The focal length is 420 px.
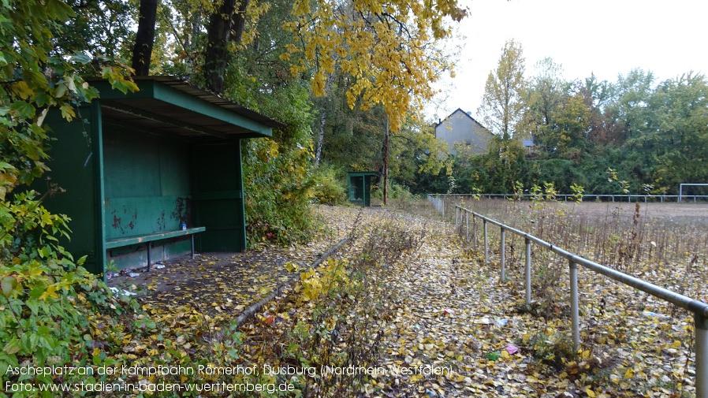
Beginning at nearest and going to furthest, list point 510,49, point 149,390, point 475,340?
point 149,390 → point 475,340 → point 510,49

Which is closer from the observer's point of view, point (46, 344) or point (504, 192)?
point (46, 344)

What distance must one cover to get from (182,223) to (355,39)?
4.69 metres

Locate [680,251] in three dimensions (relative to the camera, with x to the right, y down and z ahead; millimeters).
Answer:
(6970, 1112, 9039)

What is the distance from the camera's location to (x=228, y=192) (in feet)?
27.1

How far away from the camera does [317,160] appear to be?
27.0 meters

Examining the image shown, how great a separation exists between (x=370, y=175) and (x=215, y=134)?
18.2 meters

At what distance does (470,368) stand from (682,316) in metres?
3.03

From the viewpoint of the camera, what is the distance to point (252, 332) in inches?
166

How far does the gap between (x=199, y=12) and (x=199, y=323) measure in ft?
31.7

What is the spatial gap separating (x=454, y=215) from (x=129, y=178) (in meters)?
11.7

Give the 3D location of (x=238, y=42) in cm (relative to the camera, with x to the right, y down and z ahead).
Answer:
(-252, -341, 923)

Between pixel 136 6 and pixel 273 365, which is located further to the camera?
pixel 136 6

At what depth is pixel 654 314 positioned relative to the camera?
201 inches

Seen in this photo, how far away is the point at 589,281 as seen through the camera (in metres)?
6.65

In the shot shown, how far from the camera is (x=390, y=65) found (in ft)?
24.8

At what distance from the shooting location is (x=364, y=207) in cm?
2388

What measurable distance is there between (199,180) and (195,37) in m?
3.49

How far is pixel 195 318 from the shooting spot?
436cm

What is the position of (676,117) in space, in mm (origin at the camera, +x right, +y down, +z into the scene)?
(29613, -7539, 38875)

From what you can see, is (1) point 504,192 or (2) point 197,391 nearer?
(2) point 197,391

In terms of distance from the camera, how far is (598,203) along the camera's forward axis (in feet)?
79.6

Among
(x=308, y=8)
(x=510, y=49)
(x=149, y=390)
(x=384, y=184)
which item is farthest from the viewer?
(x=510, y=49)
